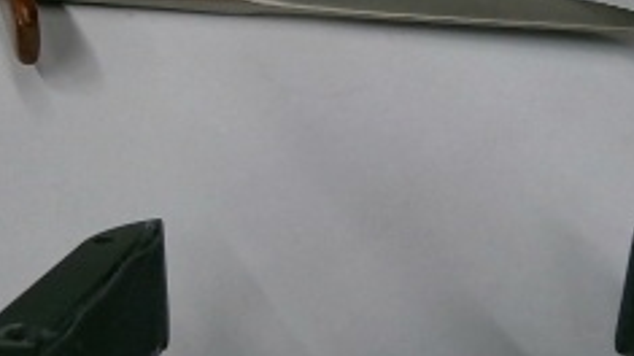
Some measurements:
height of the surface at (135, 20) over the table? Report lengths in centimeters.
0.0
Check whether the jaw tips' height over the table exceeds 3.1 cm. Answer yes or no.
no
